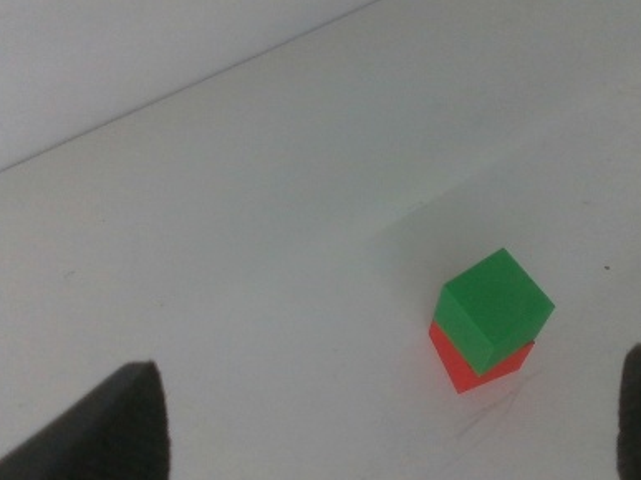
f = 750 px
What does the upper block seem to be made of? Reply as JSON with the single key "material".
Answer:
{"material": "possibly plastic or painted wood"}
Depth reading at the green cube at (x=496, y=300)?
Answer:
45.5 centimetres.
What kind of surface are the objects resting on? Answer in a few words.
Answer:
A plain, pale, flat surface
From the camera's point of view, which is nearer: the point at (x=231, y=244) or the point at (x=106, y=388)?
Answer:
The point at (x=106, y=388).
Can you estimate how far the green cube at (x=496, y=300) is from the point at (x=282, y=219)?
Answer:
22.3 centimetres.
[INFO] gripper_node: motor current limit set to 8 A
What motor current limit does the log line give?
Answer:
The log line gives a motor current limit of 8 A.
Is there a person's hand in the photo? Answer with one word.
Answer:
No
